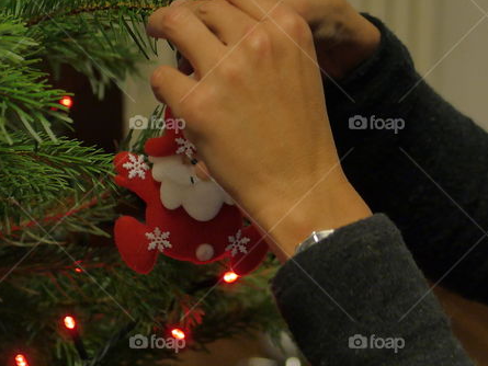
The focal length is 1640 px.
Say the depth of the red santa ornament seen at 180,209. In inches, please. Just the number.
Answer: 37
